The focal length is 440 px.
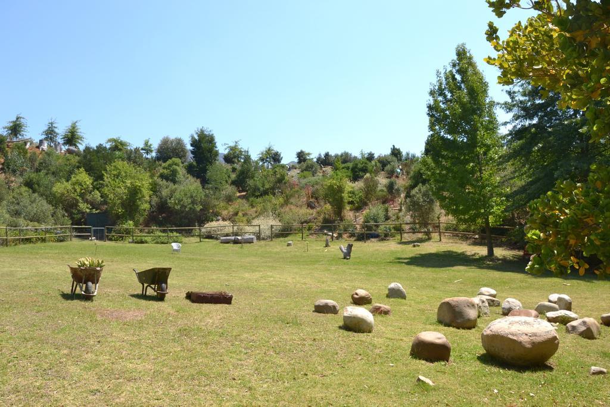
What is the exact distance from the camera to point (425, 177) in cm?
2423

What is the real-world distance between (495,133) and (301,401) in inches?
808

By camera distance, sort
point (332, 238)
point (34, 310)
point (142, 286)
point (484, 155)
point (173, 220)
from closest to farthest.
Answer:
point (34, 310)
point (142, 286)
point (484, 155)
point (332, 238)
point (173, 220)

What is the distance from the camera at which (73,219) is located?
136ft

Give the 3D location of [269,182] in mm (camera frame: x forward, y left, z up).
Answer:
(49531, 3988, 2346)

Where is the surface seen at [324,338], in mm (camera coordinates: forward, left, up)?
(8062, -355, -2466)

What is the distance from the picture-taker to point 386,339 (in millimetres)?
8148

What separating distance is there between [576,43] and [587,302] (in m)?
11.7

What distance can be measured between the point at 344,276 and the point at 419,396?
1078 centimetres

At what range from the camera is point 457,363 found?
6926 mm

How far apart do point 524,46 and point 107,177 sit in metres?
43.3

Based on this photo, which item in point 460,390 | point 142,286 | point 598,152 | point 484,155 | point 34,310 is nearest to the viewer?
point 460,390

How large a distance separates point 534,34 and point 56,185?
4477 cm

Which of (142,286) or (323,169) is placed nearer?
(142,286)

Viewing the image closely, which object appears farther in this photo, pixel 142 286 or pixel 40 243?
pixel 40 243

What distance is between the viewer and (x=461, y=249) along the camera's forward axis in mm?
24859

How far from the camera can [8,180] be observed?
1780 inches

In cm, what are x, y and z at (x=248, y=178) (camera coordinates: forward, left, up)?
(5425, 701, 308)

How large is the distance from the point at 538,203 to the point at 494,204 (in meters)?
19.8

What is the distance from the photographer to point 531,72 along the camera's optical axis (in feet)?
13.3

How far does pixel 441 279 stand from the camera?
16344mm

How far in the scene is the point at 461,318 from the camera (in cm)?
900

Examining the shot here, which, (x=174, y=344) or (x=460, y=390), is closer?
(x=460, y=390)
